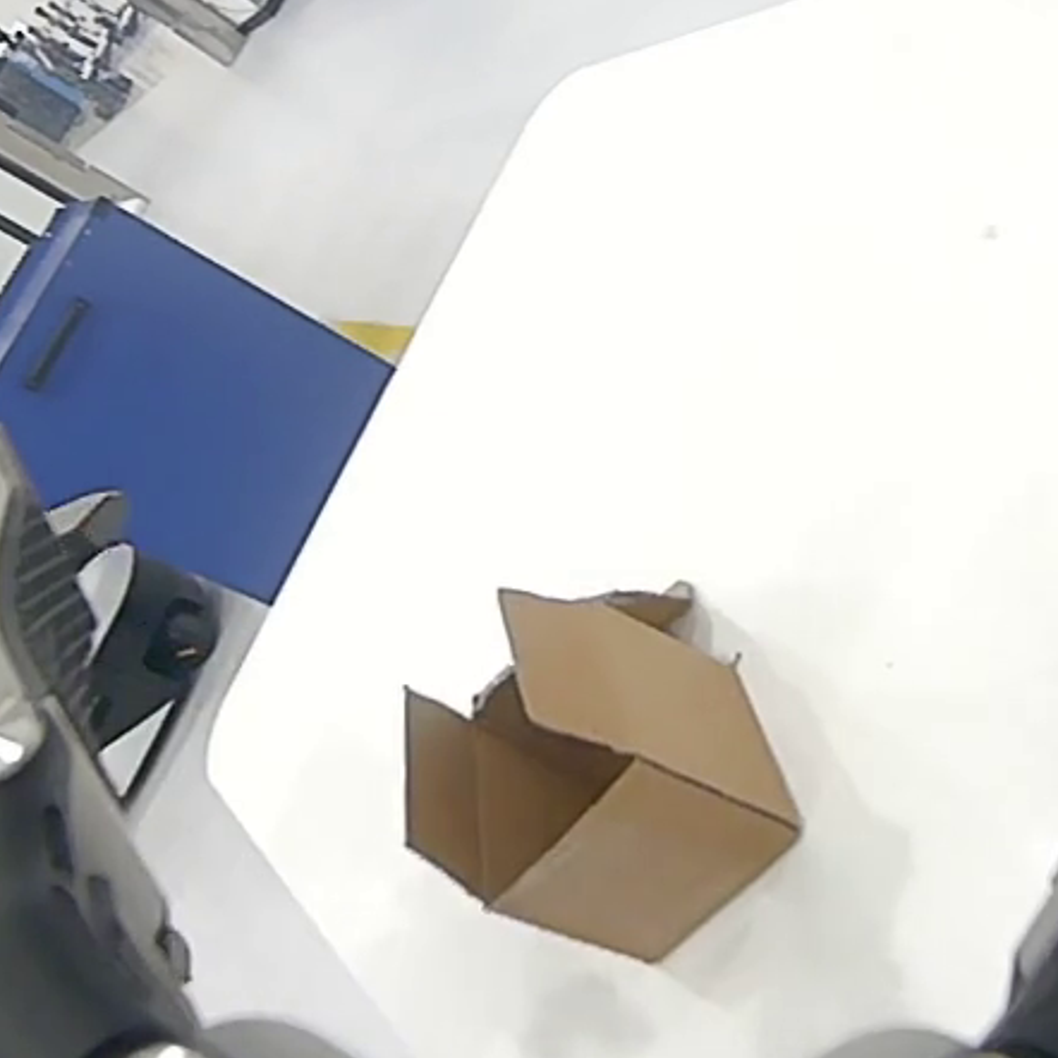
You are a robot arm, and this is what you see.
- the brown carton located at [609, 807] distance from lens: 37cm
